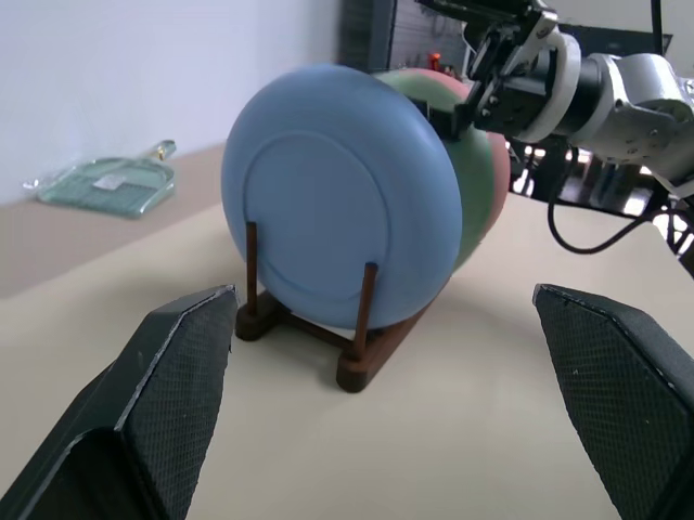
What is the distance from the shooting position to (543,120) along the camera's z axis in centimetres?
26.8

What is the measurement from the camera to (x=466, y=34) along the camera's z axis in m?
0.261

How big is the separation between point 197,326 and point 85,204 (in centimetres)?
56.2

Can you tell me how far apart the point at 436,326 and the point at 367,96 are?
0.216 metres

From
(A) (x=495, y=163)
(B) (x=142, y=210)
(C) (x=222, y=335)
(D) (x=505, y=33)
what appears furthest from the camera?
(B) (x=142, y=210)

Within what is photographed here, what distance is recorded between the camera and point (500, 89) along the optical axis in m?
0.254

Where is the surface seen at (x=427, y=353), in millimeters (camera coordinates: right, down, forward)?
(64, 72, 349)

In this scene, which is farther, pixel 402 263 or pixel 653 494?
pixel 402 263

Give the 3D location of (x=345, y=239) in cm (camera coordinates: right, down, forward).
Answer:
(-0.2, -1.6, 27.7)

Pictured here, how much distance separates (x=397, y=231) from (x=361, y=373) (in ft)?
0.349

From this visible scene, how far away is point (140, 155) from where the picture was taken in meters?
0.651

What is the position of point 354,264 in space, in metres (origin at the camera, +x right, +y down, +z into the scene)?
(0.003, 0.000, 0.281)

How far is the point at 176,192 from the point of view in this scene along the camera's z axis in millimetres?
626

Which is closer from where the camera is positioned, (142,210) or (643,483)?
(643,483)

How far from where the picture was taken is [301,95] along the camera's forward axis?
0.259m

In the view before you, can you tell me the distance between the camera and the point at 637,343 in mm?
68

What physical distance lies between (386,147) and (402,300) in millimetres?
100

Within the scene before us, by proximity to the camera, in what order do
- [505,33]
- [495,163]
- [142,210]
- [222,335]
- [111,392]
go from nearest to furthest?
[111,392] → [222,335] → [505,33] → [495,163] → [142,210]

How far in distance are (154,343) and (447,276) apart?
9.29 inches

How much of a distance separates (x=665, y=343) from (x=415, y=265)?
7.77 inches

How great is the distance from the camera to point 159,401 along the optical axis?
0.210 ft

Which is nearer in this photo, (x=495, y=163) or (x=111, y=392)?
(x=111, y=392)

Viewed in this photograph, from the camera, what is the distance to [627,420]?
69 millimetres
